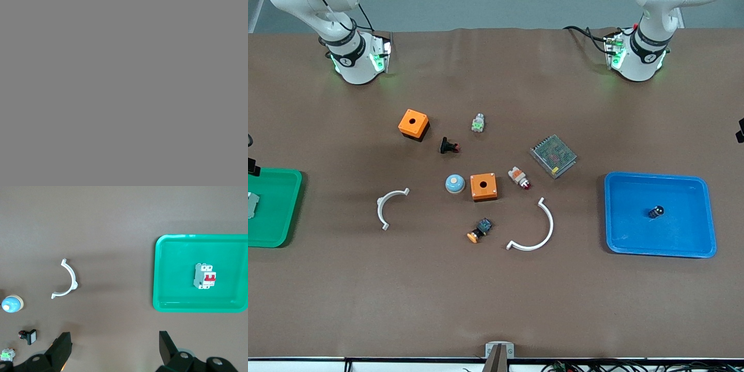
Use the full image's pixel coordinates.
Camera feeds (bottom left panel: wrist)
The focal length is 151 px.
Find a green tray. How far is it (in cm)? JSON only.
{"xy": [162, 298], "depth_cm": 54.4}
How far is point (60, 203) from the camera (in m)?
0.469
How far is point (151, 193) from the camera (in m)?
0.455
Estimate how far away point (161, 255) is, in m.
0.503
